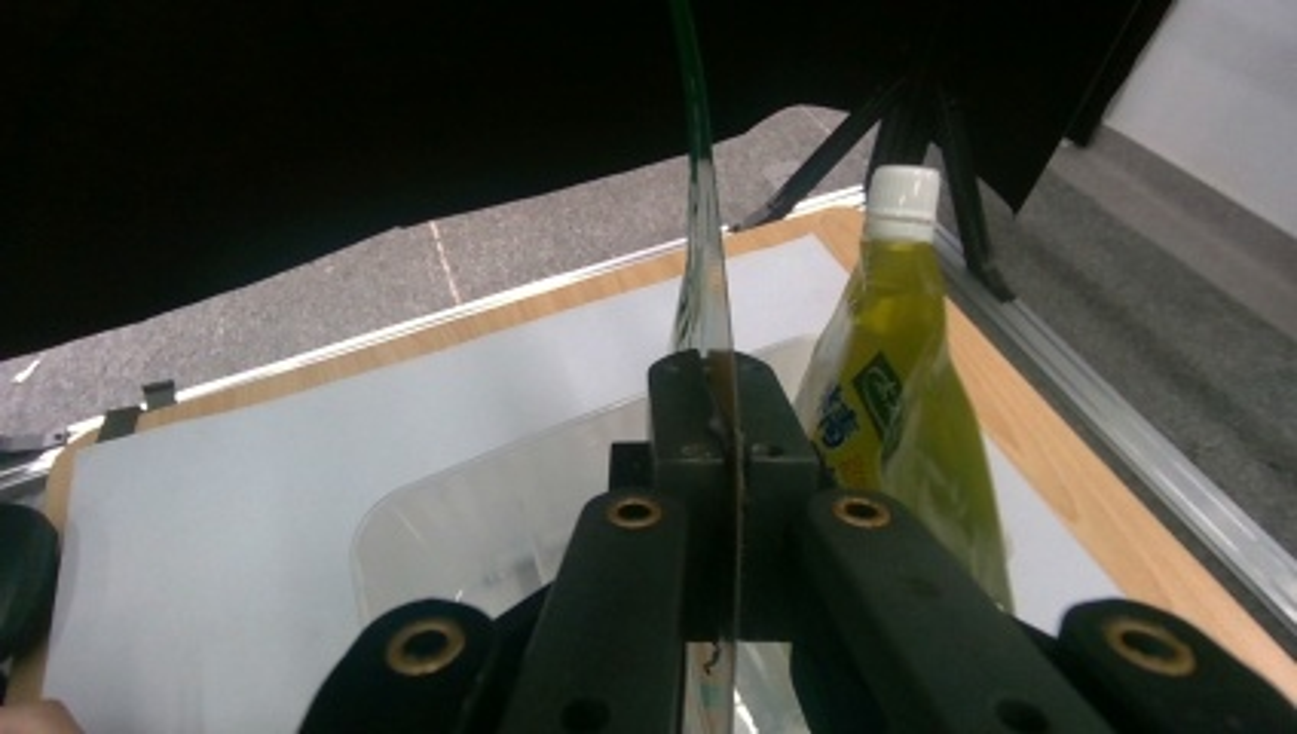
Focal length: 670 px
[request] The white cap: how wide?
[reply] 1.9cm
